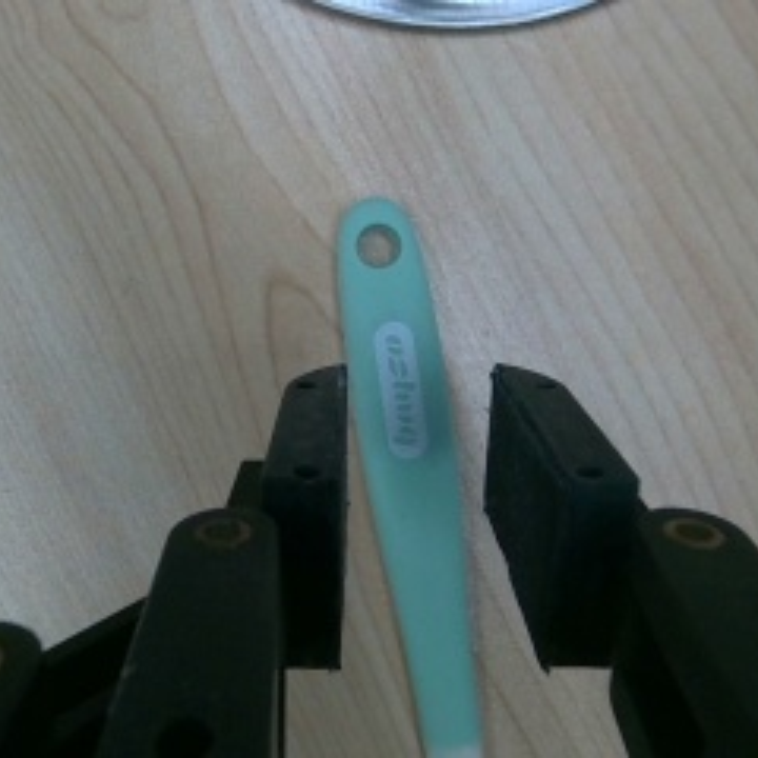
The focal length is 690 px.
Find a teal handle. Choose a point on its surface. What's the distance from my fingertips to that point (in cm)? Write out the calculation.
Where the fingertips would meet: pixel (416, 418), depth ≈ 11.2 cm
Teal handle: pixel (393, 345), depth ≈ 12.9 cm
Forward = object depth - fingertip depth = 12.9 - 11.2 = 1.7 cm
Right of the fingertips ≈ -0.3 cm
Down from the fingertips ≈ -1.3 cm
Total distance = √(forward² + right² + down²) = √(1.7² + (-0.3)² + (-1.3)²) = 2.2 cm
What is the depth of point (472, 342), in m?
0.13
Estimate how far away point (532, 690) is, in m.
0.14
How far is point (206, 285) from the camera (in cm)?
12.9
